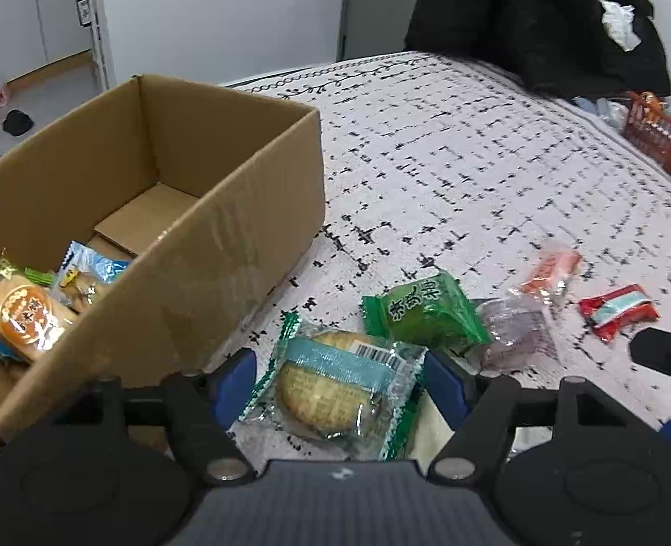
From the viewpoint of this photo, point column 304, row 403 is 156 millimeters away.
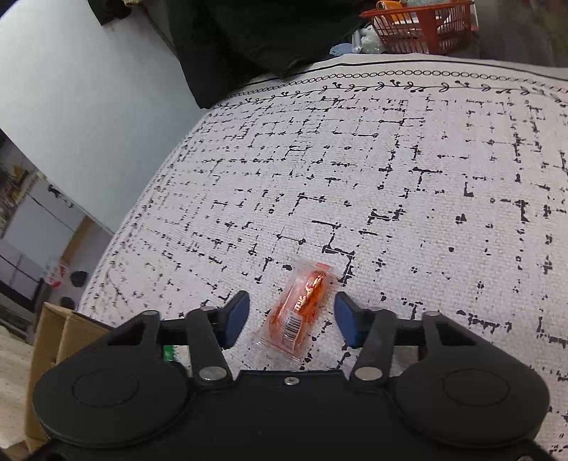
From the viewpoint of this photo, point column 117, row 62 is 890 millimeters away.
